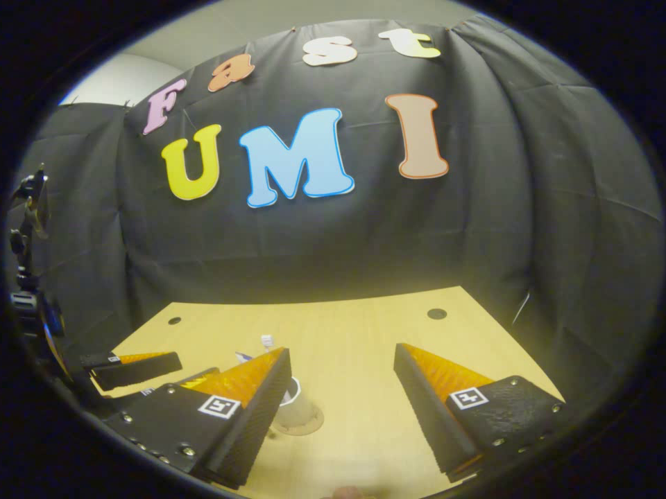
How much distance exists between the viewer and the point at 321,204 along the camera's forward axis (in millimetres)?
628

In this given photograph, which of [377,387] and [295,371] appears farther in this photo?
[295,371]

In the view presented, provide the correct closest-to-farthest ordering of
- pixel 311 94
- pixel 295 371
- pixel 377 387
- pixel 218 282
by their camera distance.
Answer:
pixel 377 387 < pixel 295 371 < pixel 311 94 < pixel 218 282

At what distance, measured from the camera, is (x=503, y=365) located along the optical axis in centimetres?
27.1

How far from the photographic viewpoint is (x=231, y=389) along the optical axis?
0.269 ft

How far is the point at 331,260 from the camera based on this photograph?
2.189ft

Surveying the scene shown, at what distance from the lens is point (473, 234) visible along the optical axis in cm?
55.3

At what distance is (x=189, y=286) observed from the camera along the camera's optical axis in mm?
762

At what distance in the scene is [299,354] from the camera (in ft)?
1.395

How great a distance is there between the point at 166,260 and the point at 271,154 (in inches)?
25.36

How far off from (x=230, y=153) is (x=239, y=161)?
0.183 feet

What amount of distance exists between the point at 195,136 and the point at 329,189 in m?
0.598

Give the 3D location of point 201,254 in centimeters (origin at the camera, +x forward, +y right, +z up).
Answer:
(72.5, -48.5, -1.8)

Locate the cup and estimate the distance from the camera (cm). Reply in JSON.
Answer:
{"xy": [297, 407], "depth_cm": 22.6}

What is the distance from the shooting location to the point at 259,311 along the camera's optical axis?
0.637 metres

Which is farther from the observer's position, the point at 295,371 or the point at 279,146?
the point at 279,146

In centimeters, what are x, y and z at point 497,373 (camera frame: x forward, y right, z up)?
(25.8, 29.6, -25.1)
